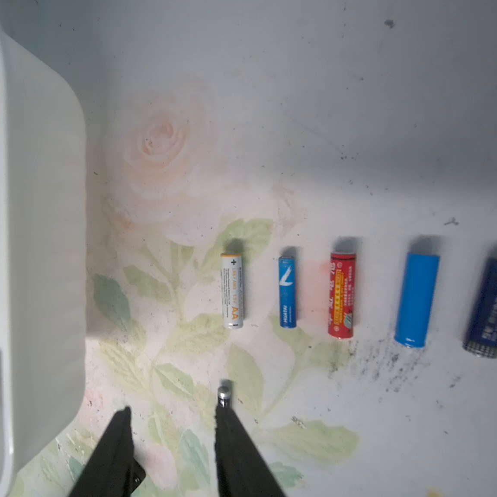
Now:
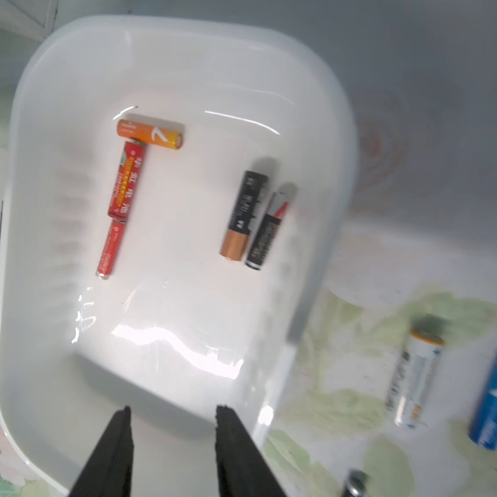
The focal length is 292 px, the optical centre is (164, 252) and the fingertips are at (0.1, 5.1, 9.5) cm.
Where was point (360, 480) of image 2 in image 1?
[227, 387]
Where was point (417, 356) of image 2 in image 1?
[224, 269]
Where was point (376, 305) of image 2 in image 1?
[200, 242]
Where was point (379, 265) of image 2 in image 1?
[194, 211]
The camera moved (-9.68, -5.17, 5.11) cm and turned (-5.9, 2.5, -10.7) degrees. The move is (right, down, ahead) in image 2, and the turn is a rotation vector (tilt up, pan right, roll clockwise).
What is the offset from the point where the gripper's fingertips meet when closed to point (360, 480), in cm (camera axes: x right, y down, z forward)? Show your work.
In image 1: (227, 387)
Lens distortion: small
With the camera's turn undone = (227, 387) rotated by (5.9, -2.5, 10.7) degrees = (189, 359)
Disparity in x = 189 − 360 = -171 px
Pixels from centre = 189 − 164 = 25 px
Depth = (focal length × move right − pixels from centre × move ahead) ÷ disparity = (292 × (-9.68) − 25 × 5.11) ÷ (-171) = (-2826.56 − 127.75) ÷ (-171) = -2954.31 ÷ (-171) = 17.3 cm
Right of the camera ≈ 11.6 cm
Down from the camera ≈ 12.6 cm
Offset = (right, down, depth) − fingertips = (11.6, 12.6, 17.3) − (0.1, 5.1, 9.5) = (11.5, 7.5, 7.8) cm
Between the fingers? no
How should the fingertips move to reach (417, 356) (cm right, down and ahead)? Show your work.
In image 1: (224, 269)
Lens distortion: small
With the camera's turn undone = (224, 269) rotated by (5.9, -2.5, 10.7) degrees = (209, 249)
Disparity in x = 209 − 417 = -208 px
Pixels from centre = 209 − 164 = 45 px
Depth = (focal length × move right − pixels from centre × move ahead) ÷ disparity = (292 × (-9.68) − 45 × 5.11) ÷ (-208) = (-2826.56 − 229.95) ÷ (-208) = -3056.51 ÷ (-208) = 14.7 cm
Right of the camera ≈ 12.8 cm
Down from the camera ≈ 4.9 cm
Offset = (right, down, depth) − fingertips = (12.8, 4.9, 14.7) − (0.1, 5.1, 9.5) = (12.7, -0.2, 5.2) cm
Between the fingers? no
